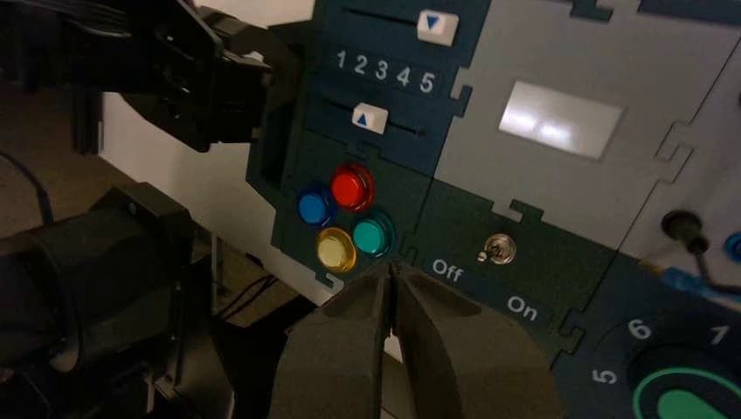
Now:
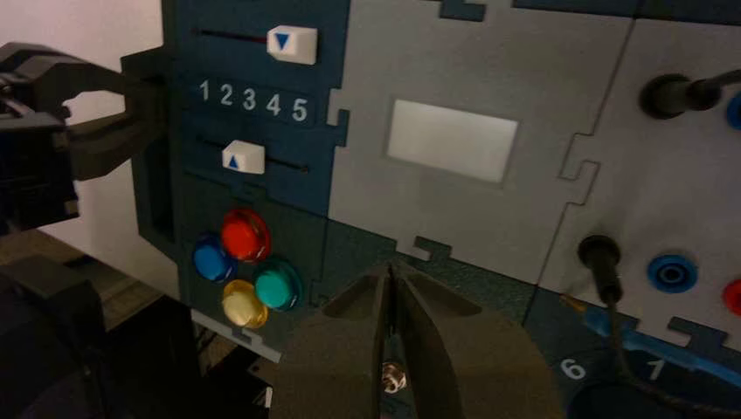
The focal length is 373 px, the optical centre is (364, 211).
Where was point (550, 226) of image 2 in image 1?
[638, 199]
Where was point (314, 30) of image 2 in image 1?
[456, 17]
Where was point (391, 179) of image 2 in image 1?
[498, 148]
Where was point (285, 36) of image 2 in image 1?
[433, 18]
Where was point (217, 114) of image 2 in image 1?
[347, 80]
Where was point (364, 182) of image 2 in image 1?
[474, 149]
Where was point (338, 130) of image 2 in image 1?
[459, 103]
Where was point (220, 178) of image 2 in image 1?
[338, 136]
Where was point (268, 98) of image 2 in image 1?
[400, 70]
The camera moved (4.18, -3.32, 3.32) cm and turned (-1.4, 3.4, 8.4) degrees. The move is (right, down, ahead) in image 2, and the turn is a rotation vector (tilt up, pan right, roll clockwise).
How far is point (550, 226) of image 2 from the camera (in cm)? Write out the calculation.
In image 1: (638, 199)
Lens distortion: small
Without the rotation = (638, 199) rotated by (1.4, -3.4, -8.4) degrees = (601, 154)
Parallax in y = 154 − 226 = -72 px
Pixels from centre = 154 − 211 = -57 px
Depth = (focal length × move down − pixels from centre × move ahead) ÷ parallax = (373 × (-3.32) − (-57) × 3.32) ÷ (-72) = (-1238.36 − (-189.24)) ÷ (-72) = -1049.12 ÷ (-72) = 14.6 cm
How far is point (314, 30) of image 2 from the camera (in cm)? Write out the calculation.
In image 1: (456, 17)
Lens distortion: small
Without the rotation = (456, 17) rotated by (1.4, -3.4, -8.4) degrees = (404, -2)
Parallax in x = 404 − 314 = 90 px
Pixels from centre = 404 − 364 = 40 px
Depth = (focal length × move right − pixels from centre × move ahead) ÷ parallax = (373 × 4.18 − 40 × 3.32) ÷ 90 = (1559.14 − 132.8) ÷ 90 = 1426.34 ÷ 90 = 15.8 cm
